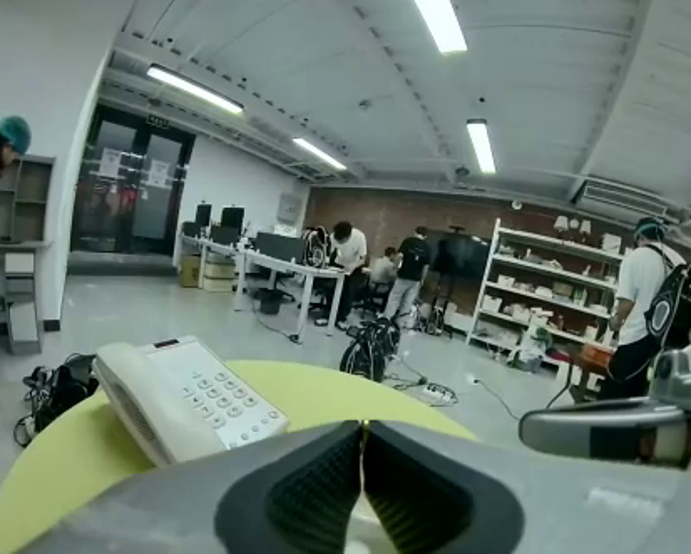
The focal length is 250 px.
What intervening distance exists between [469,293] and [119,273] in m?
5.21

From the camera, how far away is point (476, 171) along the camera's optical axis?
353.0 centimetres

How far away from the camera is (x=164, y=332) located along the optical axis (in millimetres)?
1873

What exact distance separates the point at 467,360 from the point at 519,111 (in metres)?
2.78

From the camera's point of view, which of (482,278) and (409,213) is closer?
(482,278)

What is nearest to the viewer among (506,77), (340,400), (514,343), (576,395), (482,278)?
(340,400)

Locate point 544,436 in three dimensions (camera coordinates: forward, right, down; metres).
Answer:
(0.114, 0.123, 0.097)

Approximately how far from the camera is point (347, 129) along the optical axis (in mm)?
3490

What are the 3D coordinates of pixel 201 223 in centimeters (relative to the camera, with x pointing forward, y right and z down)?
(361.8, -223.4, -84.9)

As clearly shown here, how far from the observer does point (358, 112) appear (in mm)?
2953

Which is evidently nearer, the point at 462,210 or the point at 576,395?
the point at 576,395

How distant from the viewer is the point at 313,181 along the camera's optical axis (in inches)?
211.61

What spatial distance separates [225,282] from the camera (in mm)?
3562

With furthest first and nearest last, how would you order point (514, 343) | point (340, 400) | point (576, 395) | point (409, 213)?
1. point (409, 213)
2. point (514, 343)
3. point (576, 395)
4. point (340, 400)

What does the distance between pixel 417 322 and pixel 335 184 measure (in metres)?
3.19

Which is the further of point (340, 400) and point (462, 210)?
point (462, 210)

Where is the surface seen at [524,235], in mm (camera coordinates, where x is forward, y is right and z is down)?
(2958, 2396, -587)

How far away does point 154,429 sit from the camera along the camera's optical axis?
159 millimetres

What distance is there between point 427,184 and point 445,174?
39.9 centimetres

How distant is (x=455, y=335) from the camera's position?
368.9 centimetres

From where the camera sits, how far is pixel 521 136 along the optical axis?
7.713 ft

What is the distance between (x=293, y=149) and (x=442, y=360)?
13.333 ft

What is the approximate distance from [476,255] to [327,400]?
3855 millimetres
